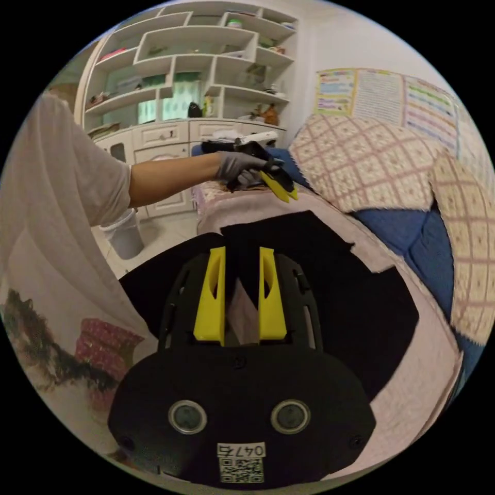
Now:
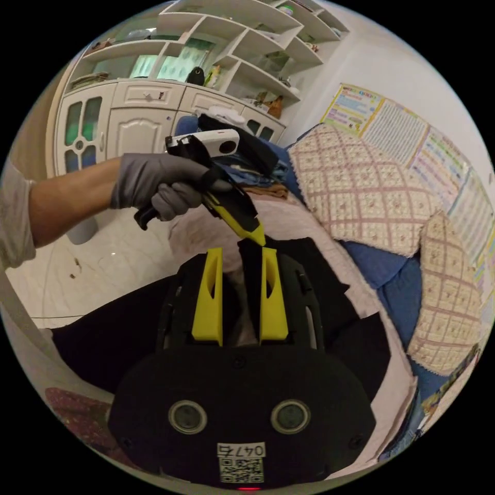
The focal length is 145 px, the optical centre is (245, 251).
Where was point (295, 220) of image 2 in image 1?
[298, 203]
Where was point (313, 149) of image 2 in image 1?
[308, 141]
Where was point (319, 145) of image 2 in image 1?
[313, 135]
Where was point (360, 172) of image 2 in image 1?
[351, 144]
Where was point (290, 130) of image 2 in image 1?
[290, 131]
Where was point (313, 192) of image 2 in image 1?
[316, 177]
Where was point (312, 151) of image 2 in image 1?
[308, 143]
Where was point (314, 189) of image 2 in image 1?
[316, 174]
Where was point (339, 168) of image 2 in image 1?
[332, 148]
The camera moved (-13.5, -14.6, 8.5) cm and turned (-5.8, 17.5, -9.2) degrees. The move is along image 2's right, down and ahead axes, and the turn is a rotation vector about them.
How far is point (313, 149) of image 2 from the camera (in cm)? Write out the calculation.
In image 1: (308, 141)
Lens distortion: too large to triangulate
Depth ≈ 81.6 cm
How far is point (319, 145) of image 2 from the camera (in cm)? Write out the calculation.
In image 1: (313, 135)
Lens distortion: too large to triangulate
Depth ≈ 79.5 cm
